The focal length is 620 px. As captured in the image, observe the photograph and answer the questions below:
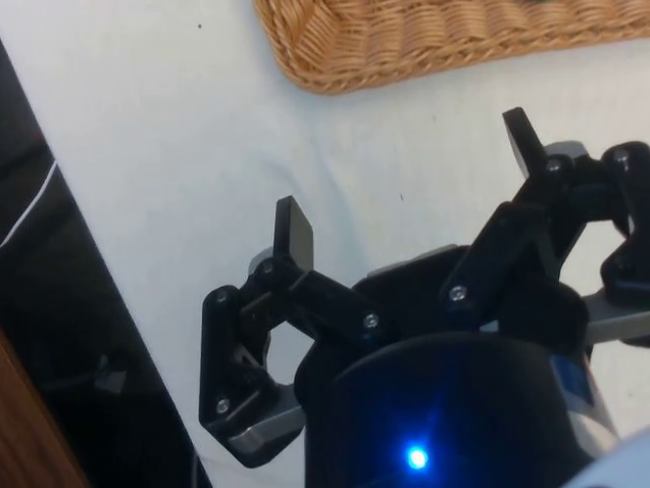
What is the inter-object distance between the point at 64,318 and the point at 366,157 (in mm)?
1437

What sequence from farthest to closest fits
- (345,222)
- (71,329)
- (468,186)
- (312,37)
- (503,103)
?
1. (71,329)
2. (345,222)
3. (468,186)
4. (503,103)
5. (312,37)

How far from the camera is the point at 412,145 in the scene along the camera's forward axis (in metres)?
0.486

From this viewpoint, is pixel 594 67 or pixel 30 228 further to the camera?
pixel 30 228

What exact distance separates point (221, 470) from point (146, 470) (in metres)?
1.235

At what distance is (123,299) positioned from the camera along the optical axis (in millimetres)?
611

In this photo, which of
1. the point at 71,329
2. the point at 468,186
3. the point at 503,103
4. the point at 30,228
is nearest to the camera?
the point at 503,103

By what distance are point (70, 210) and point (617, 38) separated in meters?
1.428

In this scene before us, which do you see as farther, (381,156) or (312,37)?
(381,156)

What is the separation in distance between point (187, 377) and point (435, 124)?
1.199 ft

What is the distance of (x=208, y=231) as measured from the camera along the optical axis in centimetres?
55.6

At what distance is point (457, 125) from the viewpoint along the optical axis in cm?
47.3

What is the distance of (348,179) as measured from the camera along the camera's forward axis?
50.9cm

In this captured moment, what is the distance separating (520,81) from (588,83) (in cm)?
4.6

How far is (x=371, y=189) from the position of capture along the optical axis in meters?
0.509

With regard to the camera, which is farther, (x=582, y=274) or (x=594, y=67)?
(x=582, y=274)

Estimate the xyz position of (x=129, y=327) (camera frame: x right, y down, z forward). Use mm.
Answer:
(-528, 224, 1677)

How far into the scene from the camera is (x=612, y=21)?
1.211ft

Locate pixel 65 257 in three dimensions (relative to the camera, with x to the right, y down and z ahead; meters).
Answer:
(-0.674, 0.036, 1.628)

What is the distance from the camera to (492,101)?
461 mm

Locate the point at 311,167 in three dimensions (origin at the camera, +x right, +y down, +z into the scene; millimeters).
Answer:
(-11, -62, 509)

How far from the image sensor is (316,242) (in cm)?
54.1

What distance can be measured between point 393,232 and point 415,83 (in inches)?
4.94
